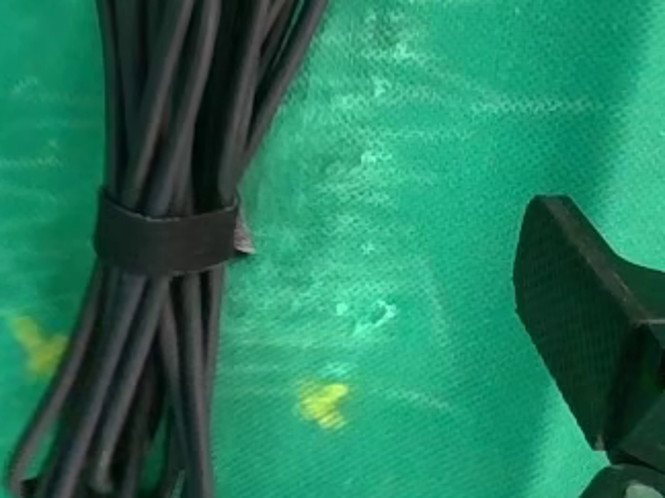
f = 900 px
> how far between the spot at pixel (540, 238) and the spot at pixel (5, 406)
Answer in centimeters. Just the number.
10.8
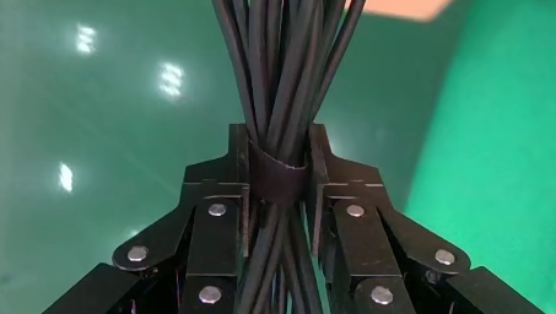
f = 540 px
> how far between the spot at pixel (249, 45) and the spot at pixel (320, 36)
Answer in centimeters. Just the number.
2.0
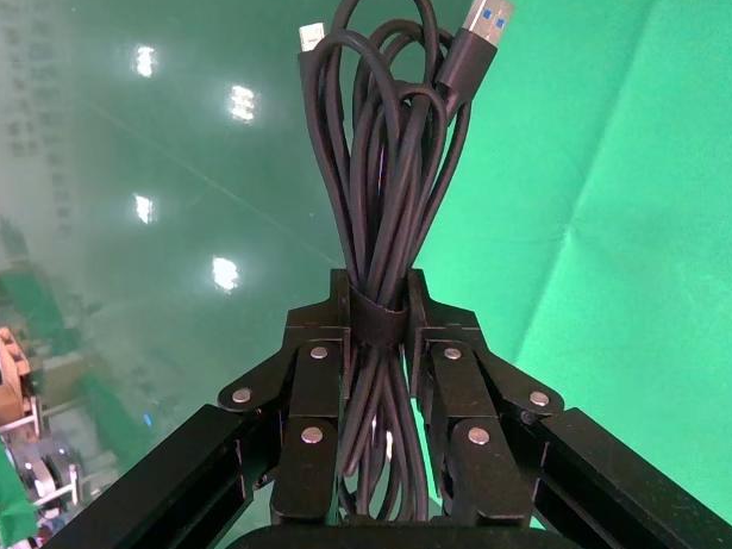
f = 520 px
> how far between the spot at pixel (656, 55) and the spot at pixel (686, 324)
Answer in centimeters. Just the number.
12.8
